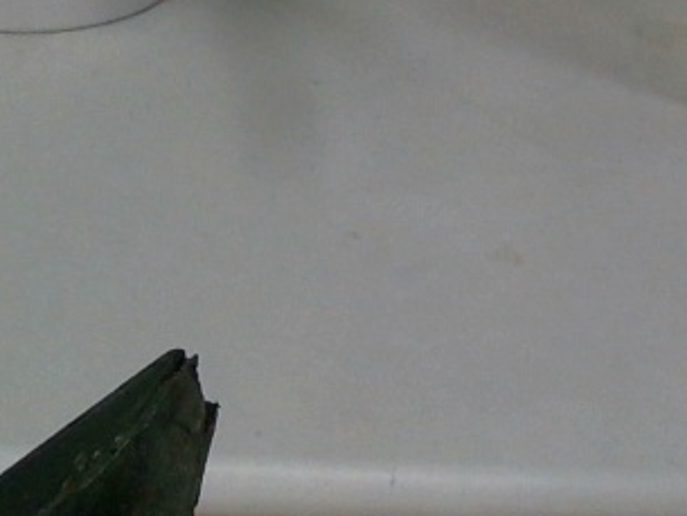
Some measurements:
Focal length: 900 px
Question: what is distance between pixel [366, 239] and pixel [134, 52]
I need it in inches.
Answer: 8.7 in.

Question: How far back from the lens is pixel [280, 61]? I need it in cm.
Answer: 51.1 cm.

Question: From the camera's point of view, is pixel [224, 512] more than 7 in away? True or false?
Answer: True.

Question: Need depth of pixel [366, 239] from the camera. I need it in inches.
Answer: 14.7 in.

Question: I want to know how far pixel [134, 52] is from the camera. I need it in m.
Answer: 0.520 m.

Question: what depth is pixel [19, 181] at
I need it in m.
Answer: 0.416 m.

